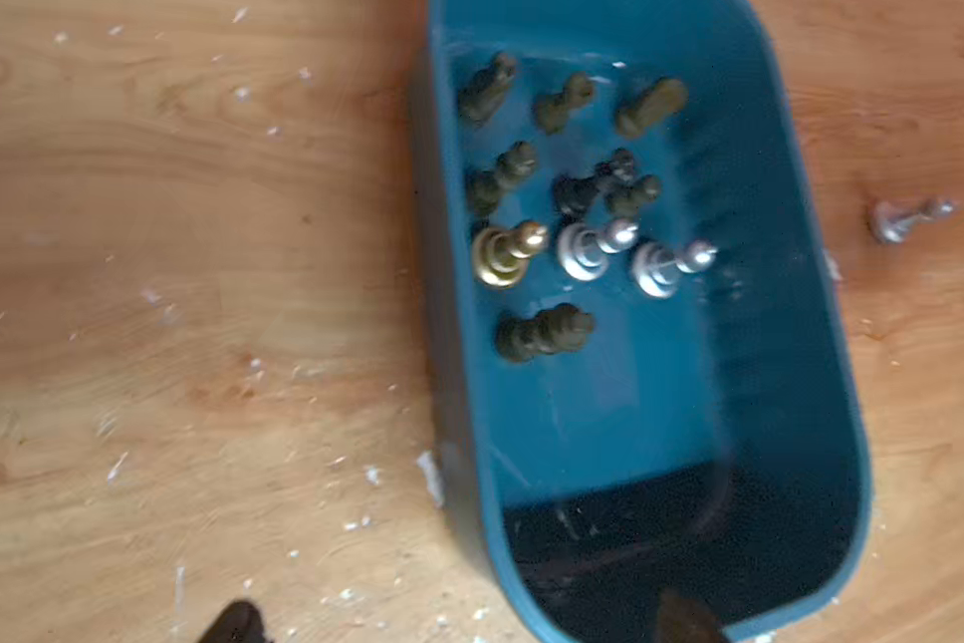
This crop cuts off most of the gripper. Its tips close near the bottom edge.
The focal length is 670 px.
I can touch the small gold pawn seen at (x=664, y=98) with my fingertips by moving 9.7 cm right, 0.9 cm up and 24.0 cm forward.
